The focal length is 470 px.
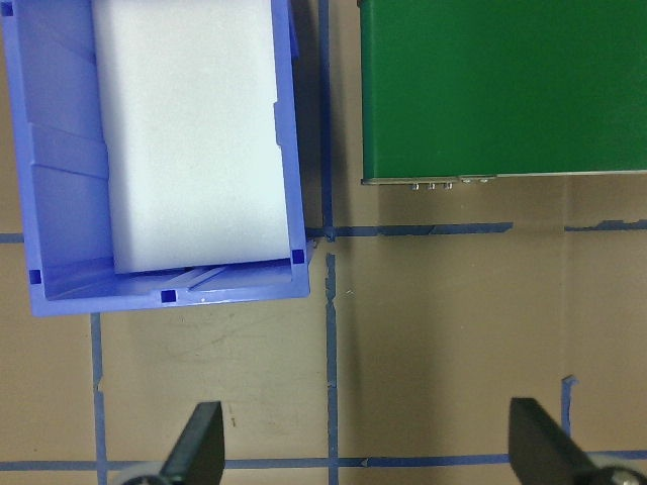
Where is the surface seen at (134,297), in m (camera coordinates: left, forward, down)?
(0.139, 0.337, 0.039)

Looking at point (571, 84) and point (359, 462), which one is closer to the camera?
point (571, 84)

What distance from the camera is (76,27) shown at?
1.318ft

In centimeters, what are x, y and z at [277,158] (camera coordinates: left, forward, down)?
(4.6, 43.1, -7.8)

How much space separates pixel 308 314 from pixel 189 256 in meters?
0.131

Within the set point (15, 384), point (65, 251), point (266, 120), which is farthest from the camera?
point (15, 384)

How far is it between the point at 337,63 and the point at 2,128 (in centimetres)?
34.2

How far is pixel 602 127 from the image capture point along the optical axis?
0.391 meters

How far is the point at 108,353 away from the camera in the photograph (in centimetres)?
48.1

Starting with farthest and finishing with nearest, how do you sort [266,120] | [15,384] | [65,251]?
[15,384] > [266,120] > [65,251]

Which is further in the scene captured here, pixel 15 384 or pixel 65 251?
pixel 15 384

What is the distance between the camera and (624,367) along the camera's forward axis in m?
0.472

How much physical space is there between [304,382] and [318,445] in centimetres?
6.7

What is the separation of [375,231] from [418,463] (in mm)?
243

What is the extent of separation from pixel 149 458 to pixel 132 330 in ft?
0.443

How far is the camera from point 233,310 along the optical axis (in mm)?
476

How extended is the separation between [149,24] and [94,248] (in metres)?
0.209

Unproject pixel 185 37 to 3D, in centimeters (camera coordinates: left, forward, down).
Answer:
(13.0, 42.8, -18.8)

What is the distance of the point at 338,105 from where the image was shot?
1.517 feet

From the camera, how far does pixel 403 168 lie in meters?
0.395

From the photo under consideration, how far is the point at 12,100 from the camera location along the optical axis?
333 millimetres

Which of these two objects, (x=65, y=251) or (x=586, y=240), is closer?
(x=65, y=251)

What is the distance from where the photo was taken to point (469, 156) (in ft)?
1.292
